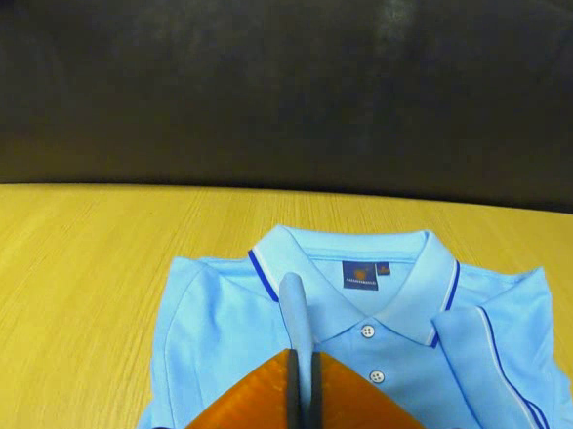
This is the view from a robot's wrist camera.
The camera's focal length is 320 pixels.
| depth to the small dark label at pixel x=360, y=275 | 0.212 m |
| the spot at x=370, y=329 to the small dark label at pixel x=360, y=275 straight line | 0.050 m |
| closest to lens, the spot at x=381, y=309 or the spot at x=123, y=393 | the spot at x=123, y=393 |
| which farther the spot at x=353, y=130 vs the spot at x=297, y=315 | the spot at x=353, y=130 |
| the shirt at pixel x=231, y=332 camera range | 0.169 m |
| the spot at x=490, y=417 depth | 0.105 m |
